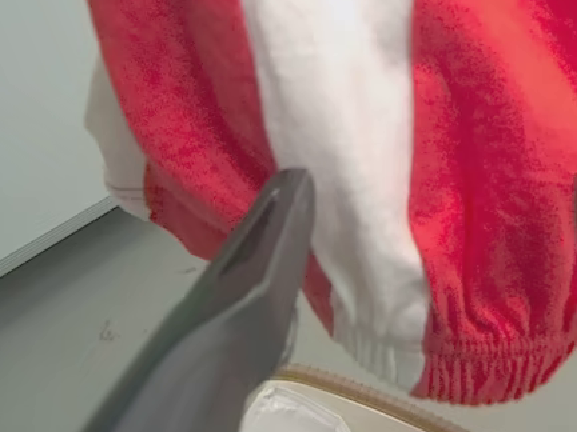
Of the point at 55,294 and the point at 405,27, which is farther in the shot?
the point at 55,294

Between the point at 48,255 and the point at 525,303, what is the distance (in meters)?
0.721

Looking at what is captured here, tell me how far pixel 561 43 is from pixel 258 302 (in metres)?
0.075

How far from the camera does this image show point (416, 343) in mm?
130

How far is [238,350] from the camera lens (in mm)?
86

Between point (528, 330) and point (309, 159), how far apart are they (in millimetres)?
54

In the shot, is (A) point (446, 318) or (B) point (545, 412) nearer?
(A) point (446, 318)

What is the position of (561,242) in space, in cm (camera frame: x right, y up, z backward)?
(5.0, -0.5, -11.6)

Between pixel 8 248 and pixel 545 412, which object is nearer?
pixel 545 412

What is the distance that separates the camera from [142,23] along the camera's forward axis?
119 millimetres

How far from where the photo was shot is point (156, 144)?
0.126 m

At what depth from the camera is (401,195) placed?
0.122m

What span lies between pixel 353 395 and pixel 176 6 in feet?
1.232

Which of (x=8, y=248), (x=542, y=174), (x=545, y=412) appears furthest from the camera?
(x=8, y=248)

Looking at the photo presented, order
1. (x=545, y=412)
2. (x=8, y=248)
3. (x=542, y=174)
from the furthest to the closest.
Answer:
(x=8, y=248) > (x=545, y=412) > (x=542, y=174)

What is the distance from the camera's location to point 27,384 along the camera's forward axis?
0.664 m

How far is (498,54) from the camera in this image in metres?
0.110

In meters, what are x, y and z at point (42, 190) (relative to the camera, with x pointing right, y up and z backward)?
(-0.229, 0.027, -0.676)

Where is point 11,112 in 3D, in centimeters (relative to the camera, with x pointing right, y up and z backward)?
(-23.5, 9.1, -61.1)

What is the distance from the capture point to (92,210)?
0.734 metres

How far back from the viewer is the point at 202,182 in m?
0.127

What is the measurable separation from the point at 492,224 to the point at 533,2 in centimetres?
4.3

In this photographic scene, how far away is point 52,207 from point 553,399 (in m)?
0.516
